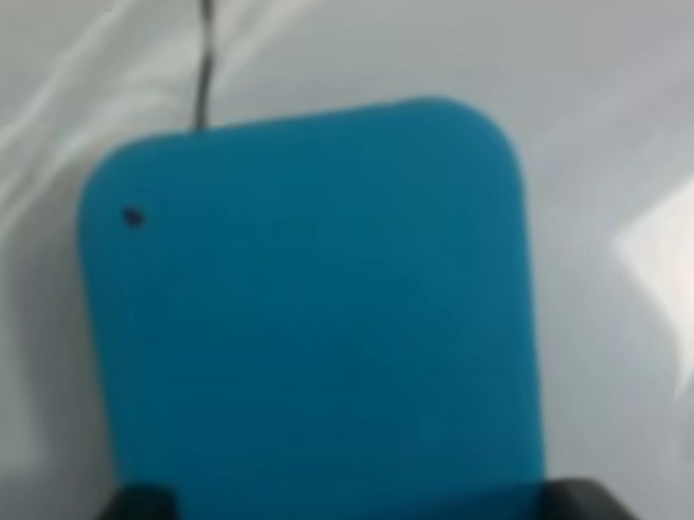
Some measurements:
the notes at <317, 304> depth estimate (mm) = 113
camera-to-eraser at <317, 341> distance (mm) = 113
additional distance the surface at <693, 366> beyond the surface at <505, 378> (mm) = 25
